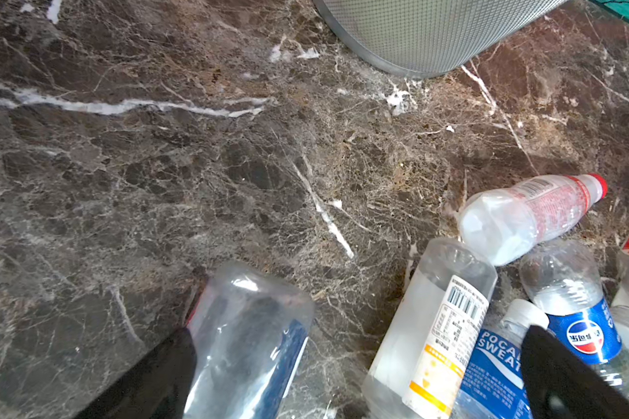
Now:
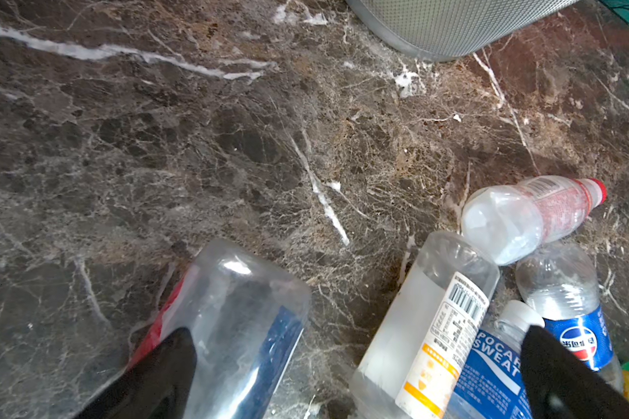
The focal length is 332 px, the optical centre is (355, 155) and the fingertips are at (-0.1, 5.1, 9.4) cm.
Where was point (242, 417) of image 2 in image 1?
out of view
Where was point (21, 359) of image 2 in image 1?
[71, 378]
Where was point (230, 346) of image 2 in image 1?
[239, 355]
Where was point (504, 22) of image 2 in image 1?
[485, 36]
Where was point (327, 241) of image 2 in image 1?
[332, 256]
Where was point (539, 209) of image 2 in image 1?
[531, 209]
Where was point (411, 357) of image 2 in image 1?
[415, 358]
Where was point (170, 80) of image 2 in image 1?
[182, 124]
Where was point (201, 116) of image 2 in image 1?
[211, 153]
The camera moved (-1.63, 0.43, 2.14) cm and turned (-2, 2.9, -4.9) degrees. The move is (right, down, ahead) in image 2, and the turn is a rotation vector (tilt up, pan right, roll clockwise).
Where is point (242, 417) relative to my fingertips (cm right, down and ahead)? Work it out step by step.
Match in image 1: out of view, so can't triangulate
Estimated depth ~ 15.2 cm
Right of the camera ~ -5.2 cm
Down from the camera ~ 11.3 cm
From the fingertips = (right, down, depth) - fingertips = (-5.2, 11.3, 15.2) - (-0.1, 5.1, 9.4) = (-5.1, 6.2, 5.8) cm
Between the fingers? no
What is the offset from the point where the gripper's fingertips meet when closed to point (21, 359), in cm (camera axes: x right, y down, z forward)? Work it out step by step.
Match in image 1: (71, 378)
Lens distortion: small, but non-square pixels can throw off triangulation
Estimated depth ~ 16.2 cm
Right of the camera ~ -16.3 cm
Down from the camera ~ 9.4 cm
From the fingertips = (right, down, depth) - fingertips = (-16.3, 9.4, 16.2) - (-0.1, 5.1, 9.4) = (-16.2, 4.3, 6.8) cm
Between the fingers? no
